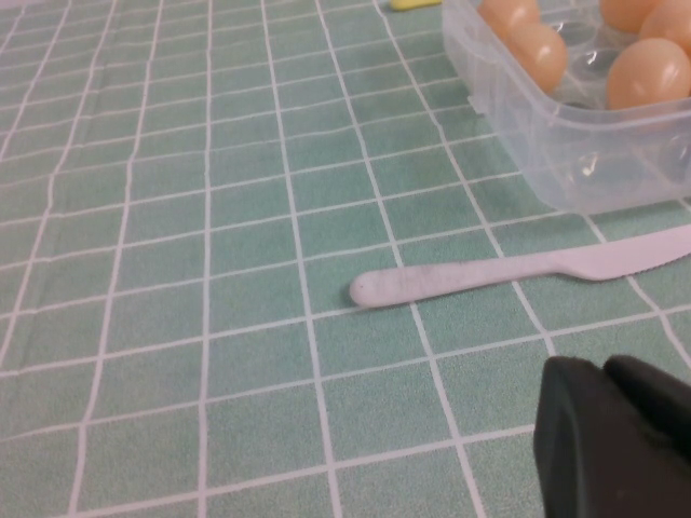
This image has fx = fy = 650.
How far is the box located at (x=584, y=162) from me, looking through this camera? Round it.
12 inches

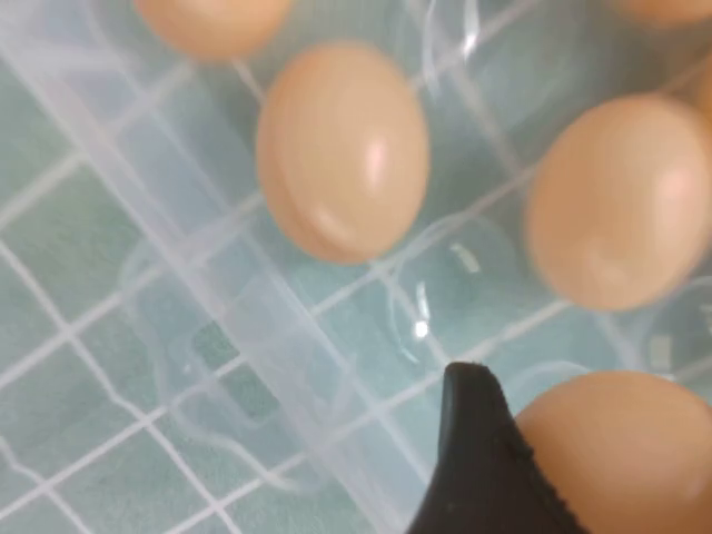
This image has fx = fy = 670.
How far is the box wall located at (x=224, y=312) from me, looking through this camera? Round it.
8 inches

